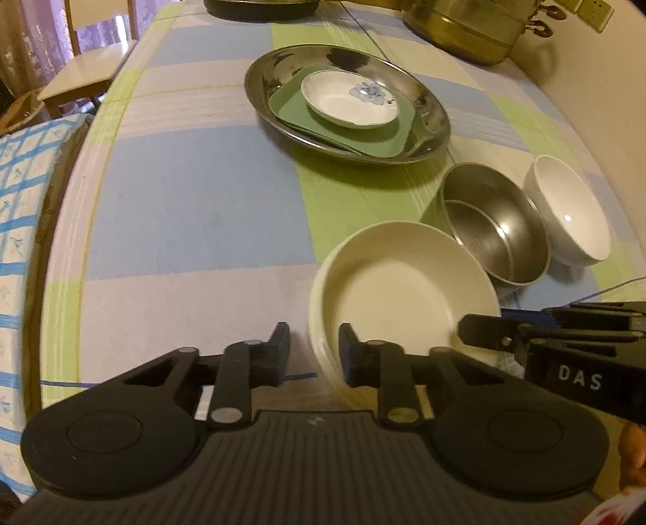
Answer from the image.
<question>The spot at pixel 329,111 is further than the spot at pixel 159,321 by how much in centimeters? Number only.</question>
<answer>10.8</answer>
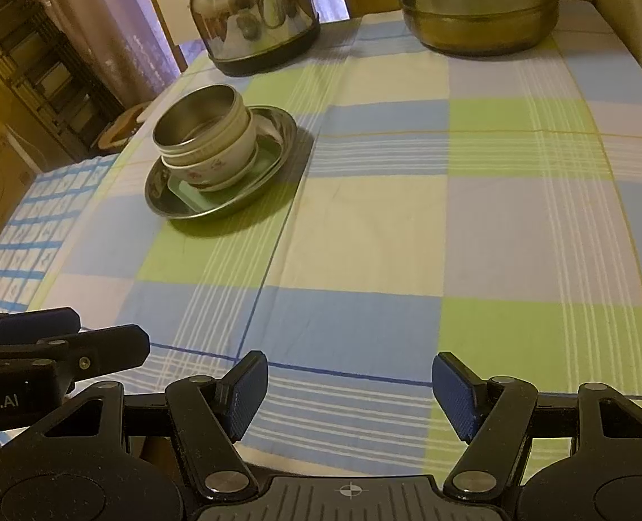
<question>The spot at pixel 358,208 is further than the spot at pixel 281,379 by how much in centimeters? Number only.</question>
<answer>9.0</answer>
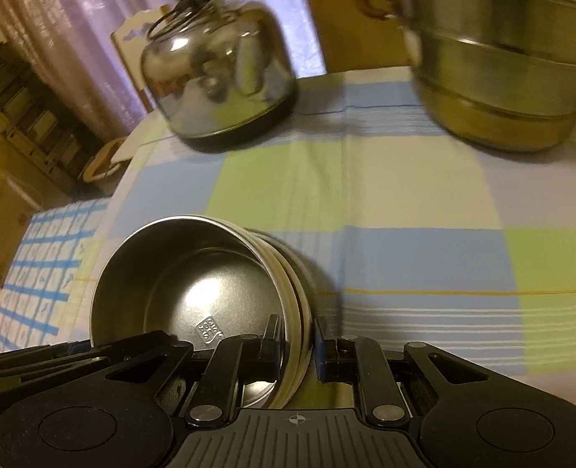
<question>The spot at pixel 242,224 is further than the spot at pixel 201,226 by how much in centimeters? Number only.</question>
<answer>20.6</answer>
